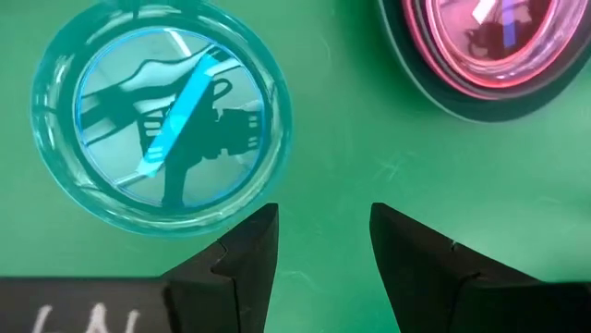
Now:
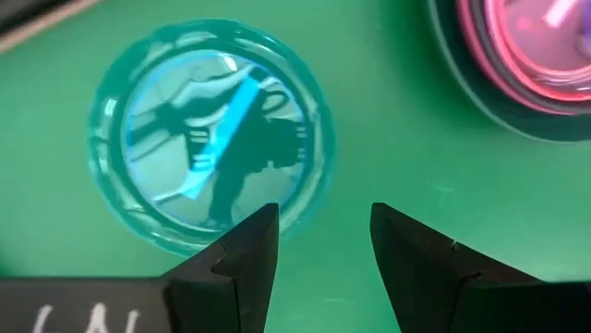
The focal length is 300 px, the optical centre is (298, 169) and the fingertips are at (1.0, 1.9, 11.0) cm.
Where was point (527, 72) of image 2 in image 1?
[460, 62]
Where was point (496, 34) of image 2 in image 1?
[433, 27]
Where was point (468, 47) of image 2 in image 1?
[412, 39]
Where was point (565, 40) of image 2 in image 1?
[488, 33]
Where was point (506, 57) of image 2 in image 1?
[442, 48]
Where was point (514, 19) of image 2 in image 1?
[448, 15]
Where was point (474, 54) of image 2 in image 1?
[417, 45]
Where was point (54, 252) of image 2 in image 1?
out of view
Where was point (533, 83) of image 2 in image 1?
[465, 72]
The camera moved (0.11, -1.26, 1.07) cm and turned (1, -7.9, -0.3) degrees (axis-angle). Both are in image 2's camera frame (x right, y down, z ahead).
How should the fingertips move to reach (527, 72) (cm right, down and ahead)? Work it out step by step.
In image 1: (460, 62)
Lens distortion: small
Corrected for the turn = (460, 62) rotated by (-1, 7.9, 0.3) degrees = (517, 59)
Disparity in y = 59 - 72 = -13 px
Pixels from centre = 59 - 169 = -110 px
Depth = (focal length * move down - pixels from centre * move ahead) / disparity = (300 * (-1.26) - (-110) * 1.07) / (-13) = (-378 - (-117.7)) / (-13) = -260.3 / (-13) = 20.0 cm
Right of the camera ≈ 15.5 cm
Down from the camera ≈ -6.5 cm
Offset = (right, down, depth) - fingertips = (15.5, -6.5, 20.0) - (1.0, 1.9, 11.0) = (14.5, -8.4, 9.0) cm
Would the fingertips close on that exact spot? no
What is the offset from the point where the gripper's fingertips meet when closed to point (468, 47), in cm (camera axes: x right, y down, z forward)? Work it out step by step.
In image 1: (412, 39)
Lens distortion: small
Corrected for the turn = (412, 39) rotated by (-1, 7.9, 0.3) degrees = (462, 38)
Disparity in y = 38 - 47 = -9 px, too small to triangulate
Depth by eye ≈ 19.1 cm
Right of the camera ≈ 11.0 cm
Down from the camera ≈ -7.8 cm
Offset = (right, down, depth) - fingertips = (11.0, -7.8, 19.1) - (1.0, 1.9, 11.0) = (10.0, -9.7, 8.1) cm
Would the fingertips close on that exact spot? no
